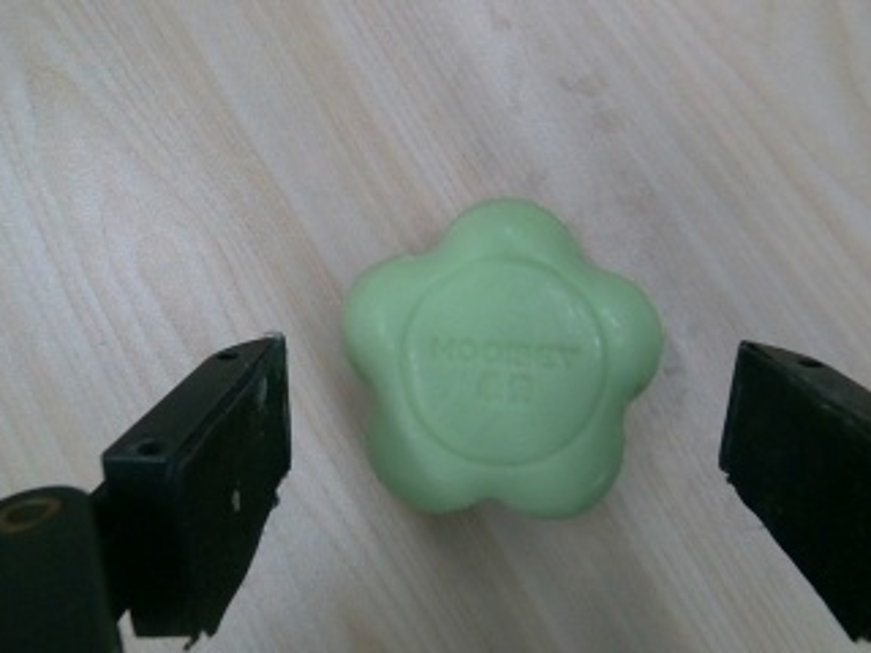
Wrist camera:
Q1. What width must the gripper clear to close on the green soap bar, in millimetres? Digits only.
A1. 61

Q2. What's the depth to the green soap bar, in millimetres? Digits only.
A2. 111

